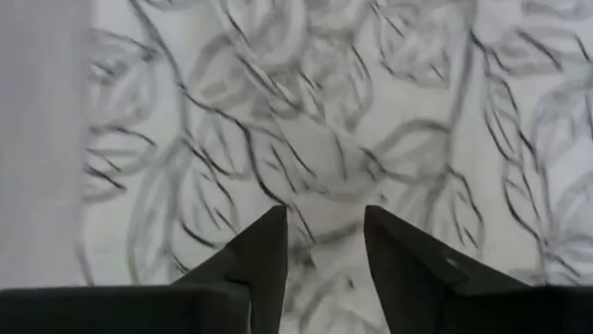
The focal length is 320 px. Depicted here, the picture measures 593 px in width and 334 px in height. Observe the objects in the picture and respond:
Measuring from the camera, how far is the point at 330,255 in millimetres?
161

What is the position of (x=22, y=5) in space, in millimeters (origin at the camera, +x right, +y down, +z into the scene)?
(-135, -80, 157)

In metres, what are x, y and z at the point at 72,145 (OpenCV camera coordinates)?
(-0.109, -0.011, 0.155)

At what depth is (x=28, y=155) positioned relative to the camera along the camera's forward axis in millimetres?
154

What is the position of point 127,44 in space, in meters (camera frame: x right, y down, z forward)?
(-0.084, -0.061, 0.158)

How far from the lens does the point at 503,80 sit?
0.167 meters

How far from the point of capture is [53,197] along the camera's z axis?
0.504ft

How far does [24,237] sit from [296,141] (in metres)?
0.139

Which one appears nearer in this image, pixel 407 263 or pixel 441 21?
pixel 407 263

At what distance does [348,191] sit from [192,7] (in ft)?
0.397

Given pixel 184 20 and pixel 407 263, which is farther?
pixel 184 20

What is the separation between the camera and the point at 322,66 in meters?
0.163

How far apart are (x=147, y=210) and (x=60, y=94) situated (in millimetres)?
71

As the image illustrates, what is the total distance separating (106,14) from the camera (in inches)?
6.23

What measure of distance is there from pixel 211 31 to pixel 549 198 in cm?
19.4

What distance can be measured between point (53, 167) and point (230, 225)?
9.0 centimetres

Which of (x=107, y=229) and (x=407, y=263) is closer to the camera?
(x=407, y=263)

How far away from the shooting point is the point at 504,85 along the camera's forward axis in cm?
16.7

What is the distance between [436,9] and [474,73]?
3.9 cm

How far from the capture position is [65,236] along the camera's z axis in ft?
0.504

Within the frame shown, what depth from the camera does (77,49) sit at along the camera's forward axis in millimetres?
157
